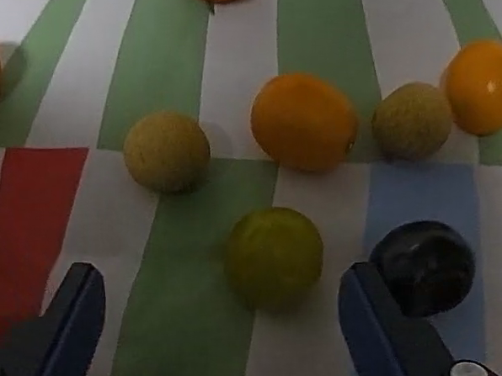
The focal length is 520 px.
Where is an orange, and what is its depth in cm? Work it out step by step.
Position in the image: (305, 122)
Endpoints: (255, 100), (352, 145)
Apparent size = sqrt((352 - 255)**2 + (145 - 100)**2) = 107 px
Real size ~ 3.5 cm
Depth = focal length * real size / apparent size = 520 * 3.5 / 107 = 17.0 cm
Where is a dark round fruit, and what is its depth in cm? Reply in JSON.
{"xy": [426, 262], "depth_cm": 12.9}
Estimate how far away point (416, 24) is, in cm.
22.1
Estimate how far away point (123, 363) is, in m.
0.140
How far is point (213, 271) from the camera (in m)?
0.157
